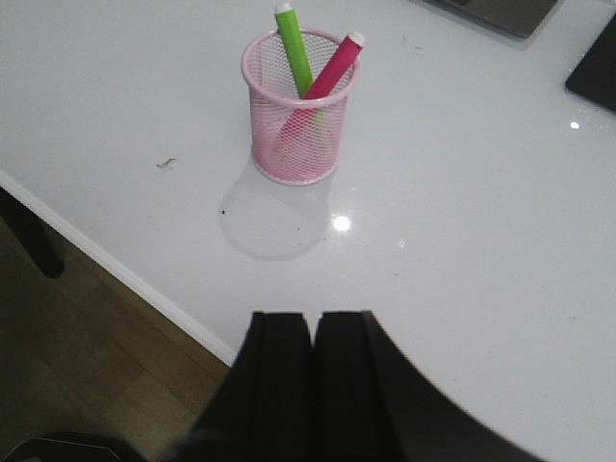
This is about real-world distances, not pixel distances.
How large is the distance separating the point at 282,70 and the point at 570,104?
0.307 meters

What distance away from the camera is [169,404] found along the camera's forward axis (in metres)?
1.068

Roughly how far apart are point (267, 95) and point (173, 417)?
3.042 feet

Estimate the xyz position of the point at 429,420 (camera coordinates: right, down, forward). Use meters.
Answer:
(0.019, 0.031, 0.073)

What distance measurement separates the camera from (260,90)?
0.338 metres

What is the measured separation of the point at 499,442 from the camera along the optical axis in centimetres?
6.9

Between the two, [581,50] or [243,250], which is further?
[581,50]

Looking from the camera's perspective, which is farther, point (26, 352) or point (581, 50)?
point (26, 352)

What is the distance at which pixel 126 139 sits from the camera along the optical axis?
0.435 m

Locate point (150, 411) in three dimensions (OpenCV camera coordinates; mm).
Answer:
(-343, 425, 1060)

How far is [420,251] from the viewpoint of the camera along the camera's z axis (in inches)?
15.21

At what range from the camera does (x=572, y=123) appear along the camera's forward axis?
477 millimetres

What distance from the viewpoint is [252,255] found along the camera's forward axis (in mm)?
377

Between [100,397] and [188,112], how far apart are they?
34.01 inches

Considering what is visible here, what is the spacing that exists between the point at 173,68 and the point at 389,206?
10.46 inches

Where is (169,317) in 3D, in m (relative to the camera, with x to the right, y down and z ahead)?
(-0.099, 0.071, 0.347)

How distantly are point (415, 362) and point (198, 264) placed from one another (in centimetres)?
17.7

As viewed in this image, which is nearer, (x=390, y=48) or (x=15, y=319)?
(x=390, y=48)

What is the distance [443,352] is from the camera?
1.121ft

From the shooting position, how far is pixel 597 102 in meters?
0.493

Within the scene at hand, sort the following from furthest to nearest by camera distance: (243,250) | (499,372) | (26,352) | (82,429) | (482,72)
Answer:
(26,352)
(82,429)
(482,72)
(243,250)
(499,372)

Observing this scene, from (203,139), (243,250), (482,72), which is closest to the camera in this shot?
(243,250)

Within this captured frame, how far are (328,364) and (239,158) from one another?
35.3 cm
